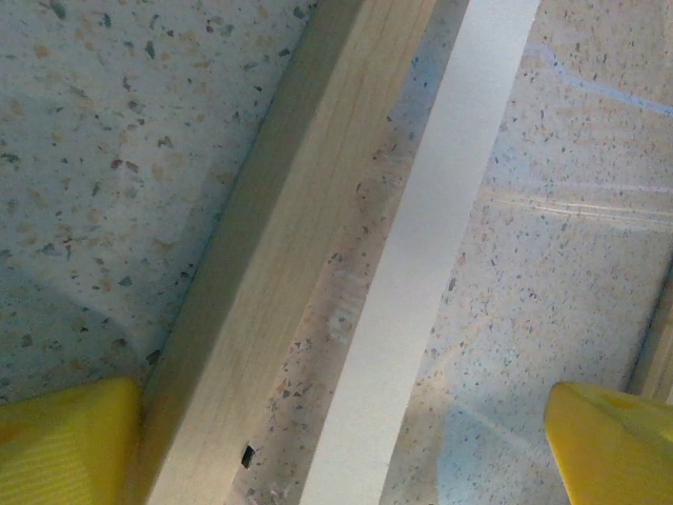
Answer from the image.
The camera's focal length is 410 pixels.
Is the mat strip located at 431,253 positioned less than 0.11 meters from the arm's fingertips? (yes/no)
Yes
